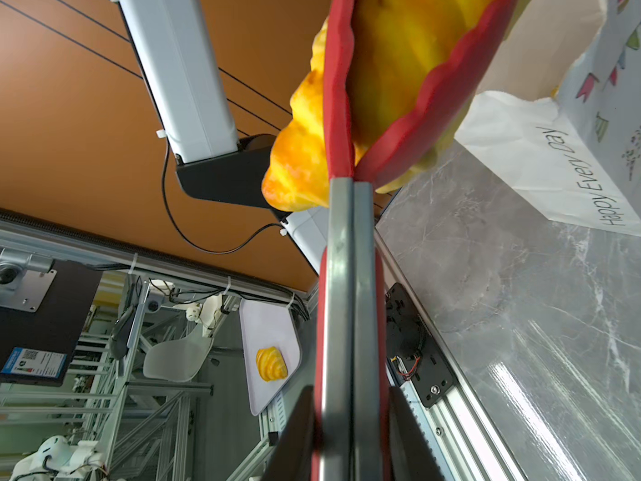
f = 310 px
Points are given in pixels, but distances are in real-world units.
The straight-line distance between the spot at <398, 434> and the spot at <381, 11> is 117 mm.
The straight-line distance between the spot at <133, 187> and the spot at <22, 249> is 211 mm.
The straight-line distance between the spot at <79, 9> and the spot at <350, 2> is 525 mm.
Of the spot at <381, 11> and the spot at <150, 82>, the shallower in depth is the spot at <381, 11>.
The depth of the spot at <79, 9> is 437 mm.
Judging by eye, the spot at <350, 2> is 93 mm from the camera.
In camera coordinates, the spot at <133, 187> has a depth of 599 mm.
